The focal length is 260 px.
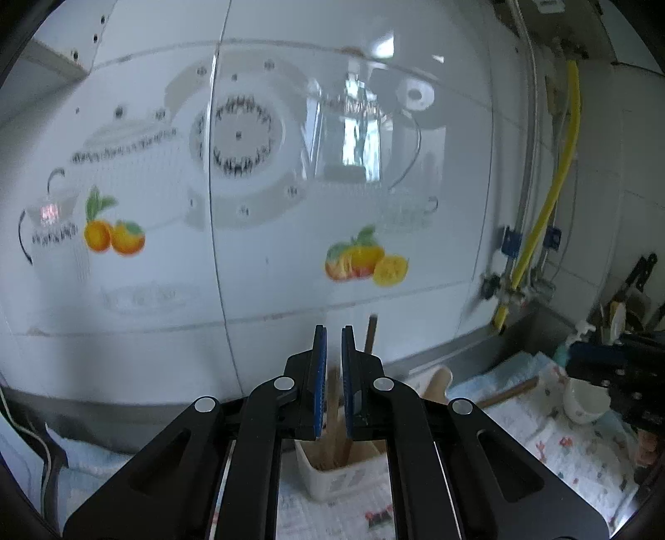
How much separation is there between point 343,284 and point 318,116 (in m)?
0.16

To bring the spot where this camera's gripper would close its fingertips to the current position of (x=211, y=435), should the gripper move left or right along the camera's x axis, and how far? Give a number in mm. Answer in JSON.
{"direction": "left", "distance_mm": 35}

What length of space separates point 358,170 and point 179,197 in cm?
15.3

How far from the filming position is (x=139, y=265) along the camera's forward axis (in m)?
0.17

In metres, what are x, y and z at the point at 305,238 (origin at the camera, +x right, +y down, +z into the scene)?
(-0.026, -0.026, 0.222)

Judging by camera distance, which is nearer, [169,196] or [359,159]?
[169,196]

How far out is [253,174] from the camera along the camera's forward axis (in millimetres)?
184

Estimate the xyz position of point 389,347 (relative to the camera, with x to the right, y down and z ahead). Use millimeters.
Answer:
(72, 103, 320)

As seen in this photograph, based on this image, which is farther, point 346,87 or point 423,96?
point 423,96

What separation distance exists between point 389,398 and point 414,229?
0.720 feet

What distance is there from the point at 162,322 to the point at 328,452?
0.22 m

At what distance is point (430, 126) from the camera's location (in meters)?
0.23

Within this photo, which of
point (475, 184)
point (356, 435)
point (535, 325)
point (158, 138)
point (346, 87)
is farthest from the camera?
point (535, 325)

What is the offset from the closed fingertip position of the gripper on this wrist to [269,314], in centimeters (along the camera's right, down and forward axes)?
(-6.2, 0.9, 10.5)

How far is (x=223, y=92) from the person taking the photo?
0.15m

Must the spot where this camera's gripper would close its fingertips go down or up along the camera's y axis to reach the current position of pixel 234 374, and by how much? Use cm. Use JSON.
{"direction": "down", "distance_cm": 8.0}

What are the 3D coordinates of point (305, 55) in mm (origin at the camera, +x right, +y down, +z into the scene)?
(-25, -178, 157)

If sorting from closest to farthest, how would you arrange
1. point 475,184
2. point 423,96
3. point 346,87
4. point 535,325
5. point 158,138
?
point 158,138, point 346,87, point 423,96, point 475,184, point 535,325

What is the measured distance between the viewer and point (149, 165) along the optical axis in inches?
5.77

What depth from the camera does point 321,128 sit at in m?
0.19

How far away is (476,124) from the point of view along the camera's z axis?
24.6cm

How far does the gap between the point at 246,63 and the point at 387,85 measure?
129 millimetres

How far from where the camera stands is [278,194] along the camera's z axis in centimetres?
19.8

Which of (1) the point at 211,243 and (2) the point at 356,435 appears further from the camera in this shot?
(1) the point at 211,243

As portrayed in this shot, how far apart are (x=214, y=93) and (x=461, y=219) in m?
0.30

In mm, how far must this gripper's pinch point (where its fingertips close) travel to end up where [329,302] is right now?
126

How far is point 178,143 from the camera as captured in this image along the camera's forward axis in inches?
5.92
